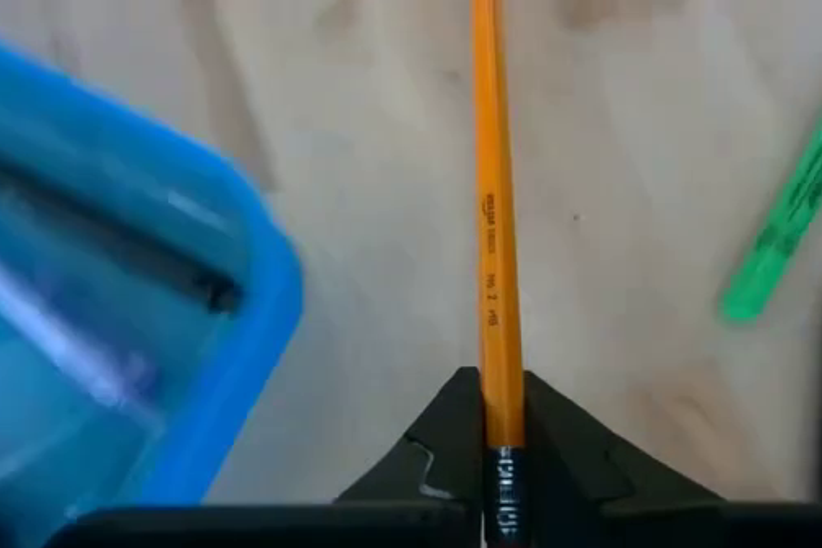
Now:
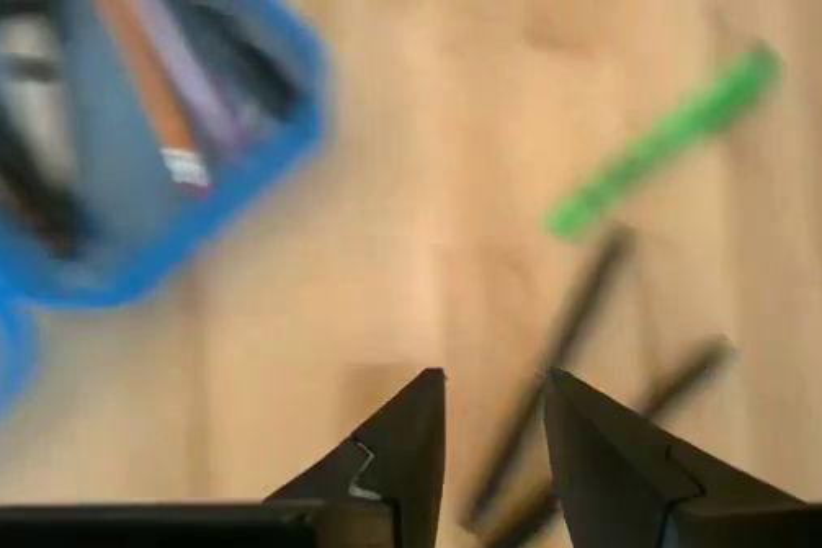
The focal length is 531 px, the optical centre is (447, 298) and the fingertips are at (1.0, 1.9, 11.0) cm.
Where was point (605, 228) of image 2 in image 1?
[816, 275]
